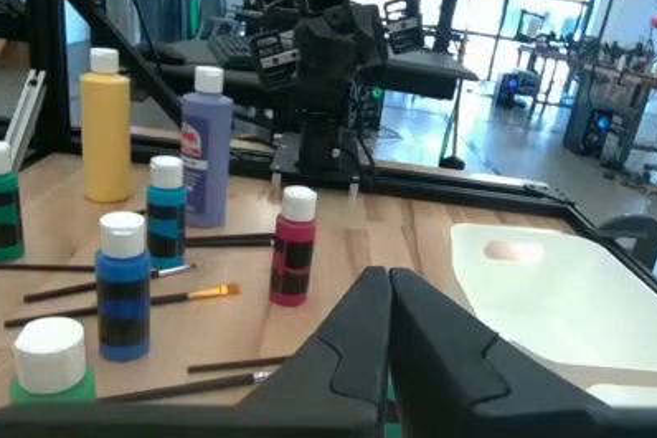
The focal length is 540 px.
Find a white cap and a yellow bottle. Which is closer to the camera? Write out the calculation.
White cap: pixel (48, 342), depth: about 23.0 cm
Yellow bottle: pixel (104, 86), depth: about 54.4 cm
Depths: 23.0 < 54.4
Closer: white cap
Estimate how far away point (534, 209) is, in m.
0.770
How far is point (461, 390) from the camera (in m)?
0.062
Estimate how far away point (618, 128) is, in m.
4.425
